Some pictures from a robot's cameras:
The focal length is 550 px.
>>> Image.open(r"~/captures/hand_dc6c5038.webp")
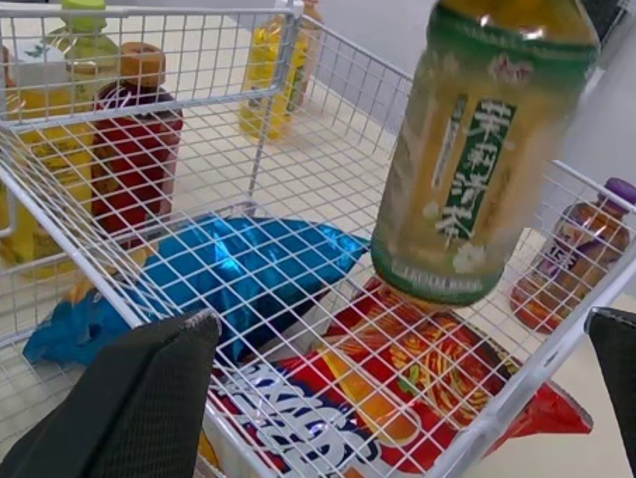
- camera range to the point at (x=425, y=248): 0.220m
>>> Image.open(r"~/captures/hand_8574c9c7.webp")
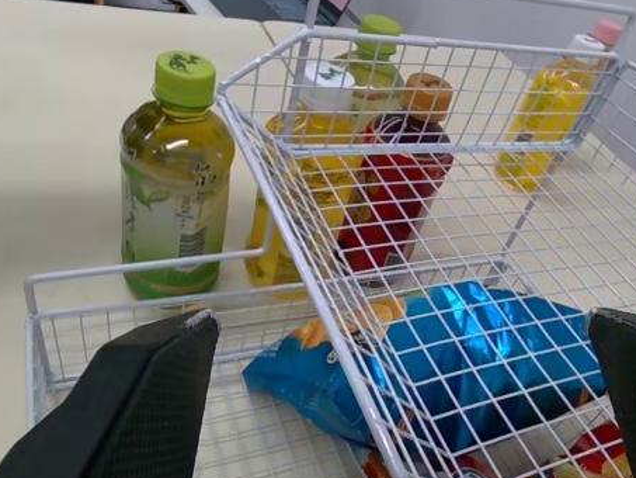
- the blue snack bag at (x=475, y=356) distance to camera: 0.244m
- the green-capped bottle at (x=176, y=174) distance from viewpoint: 0.293m
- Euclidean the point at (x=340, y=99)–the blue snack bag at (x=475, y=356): 0.158m
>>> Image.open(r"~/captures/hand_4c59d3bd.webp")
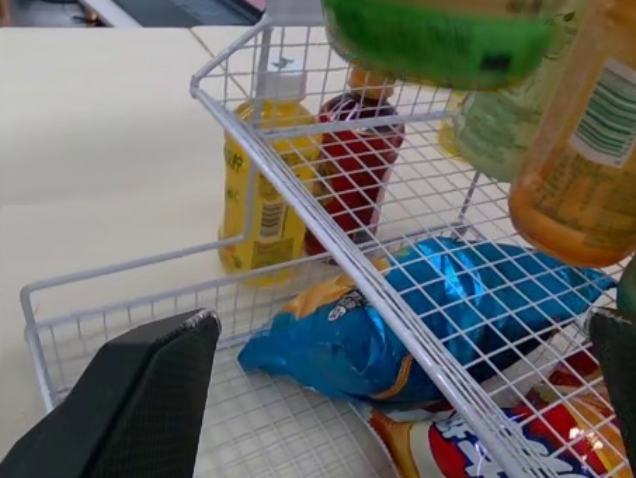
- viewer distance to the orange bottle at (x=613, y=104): 0.192m
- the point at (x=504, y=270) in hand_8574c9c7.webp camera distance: 0.420m
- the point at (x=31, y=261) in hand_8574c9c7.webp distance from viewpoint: 0.359m
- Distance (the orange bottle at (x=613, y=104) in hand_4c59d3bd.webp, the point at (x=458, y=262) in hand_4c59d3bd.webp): 0.115m
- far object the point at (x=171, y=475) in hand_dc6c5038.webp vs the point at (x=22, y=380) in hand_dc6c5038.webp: the point at (x=22, y=380) in hand_dc6c5038.webp
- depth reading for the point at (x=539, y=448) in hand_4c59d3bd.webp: 0.228m
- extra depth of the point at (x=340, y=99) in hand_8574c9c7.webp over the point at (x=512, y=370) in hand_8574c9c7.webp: 0.079m
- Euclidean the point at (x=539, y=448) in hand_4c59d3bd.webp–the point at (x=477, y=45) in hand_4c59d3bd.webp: 0.177m
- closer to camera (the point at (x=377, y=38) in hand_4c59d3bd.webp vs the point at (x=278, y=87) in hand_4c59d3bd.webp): the point at (x=377, y=38) in hand_4c59d3bd.webp
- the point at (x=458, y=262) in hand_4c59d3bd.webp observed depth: 0.284m
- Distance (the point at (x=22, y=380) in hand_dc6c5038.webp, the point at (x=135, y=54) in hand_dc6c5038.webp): 0.214m
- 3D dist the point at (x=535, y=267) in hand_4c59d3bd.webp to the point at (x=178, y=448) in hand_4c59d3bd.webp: 0.259m
